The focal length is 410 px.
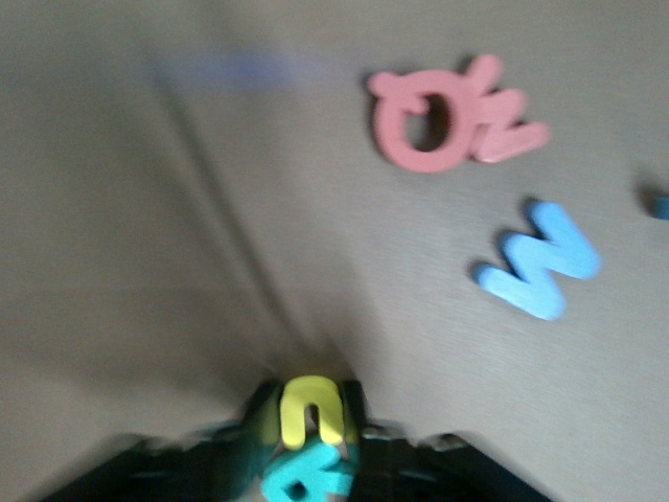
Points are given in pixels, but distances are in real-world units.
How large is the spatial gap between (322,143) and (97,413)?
5.19 inches

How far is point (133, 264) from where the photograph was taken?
0.472ft

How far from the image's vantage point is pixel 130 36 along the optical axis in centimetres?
13.2

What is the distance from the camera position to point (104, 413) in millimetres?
153

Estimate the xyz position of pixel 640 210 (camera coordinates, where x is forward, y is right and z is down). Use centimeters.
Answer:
(15.1, 11.4, -1.6)

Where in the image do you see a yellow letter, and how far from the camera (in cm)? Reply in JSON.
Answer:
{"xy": [310, 390], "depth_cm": 14.3}

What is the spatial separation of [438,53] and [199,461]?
0.479ft

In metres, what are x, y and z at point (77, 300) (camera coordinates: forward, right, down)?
(0.145, -0.094, 0.017)

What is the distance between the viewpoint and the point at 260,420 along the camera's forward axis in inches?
5.09

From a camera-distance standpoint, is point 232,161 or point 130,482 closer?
point 130,482

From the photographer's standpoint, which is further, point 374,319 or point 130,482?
point 374,319

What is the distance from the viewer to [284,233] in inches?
5.70

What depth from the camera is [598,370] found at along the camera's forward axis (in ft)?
0.527

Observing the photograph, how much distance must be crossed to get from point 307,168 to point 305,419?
92 mm

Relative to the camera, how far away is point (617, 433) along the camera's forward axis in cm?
16.6

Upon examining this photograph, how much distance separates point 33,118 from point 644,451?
0.266m

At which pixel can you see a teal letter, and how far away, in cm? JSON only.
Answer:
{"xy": [306, 476], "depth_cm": 15.0}

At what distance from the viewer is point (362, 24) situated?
0.135 m

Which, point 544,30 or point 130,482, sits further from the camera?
point 544,30
